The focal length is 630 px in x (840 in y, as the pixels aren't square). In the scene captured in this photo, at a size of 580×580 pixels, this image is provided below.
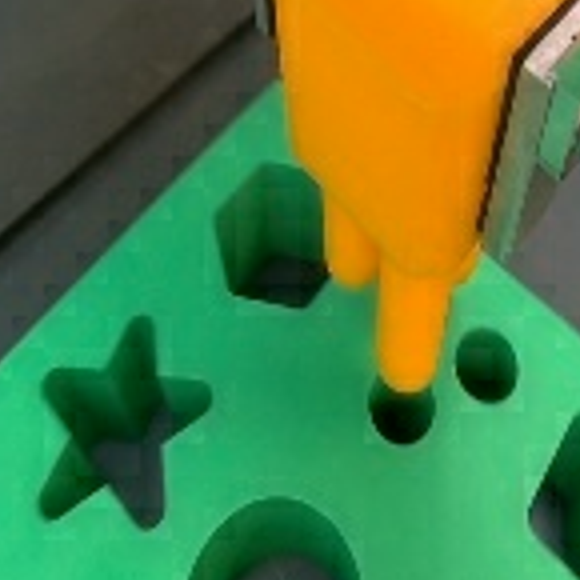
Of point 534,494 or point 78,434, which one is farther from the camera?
point 78,434

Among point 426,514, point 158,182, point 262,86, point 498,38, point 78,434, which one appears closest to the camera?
point 498,38

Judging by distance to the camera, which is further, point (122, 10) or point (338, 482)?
point (122, 10)

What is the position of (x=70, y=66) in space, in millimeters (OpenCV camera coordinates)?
(-105, -81, 305)

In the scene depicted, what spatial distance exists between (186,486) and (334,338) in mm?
60

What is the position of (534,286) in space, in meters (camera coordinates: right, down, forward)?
(0.112, -0.001, 0.279)

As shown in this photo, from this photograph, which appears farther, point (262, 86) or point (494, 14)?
point (262, 86)

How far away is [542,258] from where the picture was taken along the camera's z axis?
285mm

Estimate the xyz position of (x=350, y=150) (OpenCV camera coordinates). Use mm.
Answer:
(14, -24, 139)

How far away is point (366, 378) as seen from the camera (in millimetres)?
212

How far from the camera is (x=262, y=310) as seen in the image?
0.224m

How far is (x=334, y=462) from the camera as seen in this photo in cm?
20.1

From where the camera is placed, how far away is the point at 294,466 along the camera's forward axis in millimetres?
202

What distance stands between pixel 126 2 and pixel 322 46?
0.713 feet

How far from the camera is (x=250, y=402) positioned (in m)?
0.211

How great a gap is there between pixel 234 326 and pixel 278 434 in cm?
3.4

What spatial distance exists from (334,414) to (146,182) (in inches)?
6.03

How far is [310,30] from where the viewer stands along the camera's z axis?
0.130 metres

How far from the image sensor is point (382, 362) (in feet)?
0.609

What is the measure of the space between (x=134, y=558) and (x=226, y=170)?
11.2 centimetres

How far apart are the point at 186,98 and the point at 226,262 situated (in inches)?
4.13

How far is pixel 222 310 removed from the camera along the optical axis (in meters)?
0.225

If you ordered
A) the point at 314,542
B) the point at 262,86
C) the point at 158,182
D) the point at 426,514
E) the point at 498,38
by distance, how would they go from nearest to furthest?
the point at 498,38, the point at 426,514, the point at 314,542, the point at 158,182, the point at 262,86
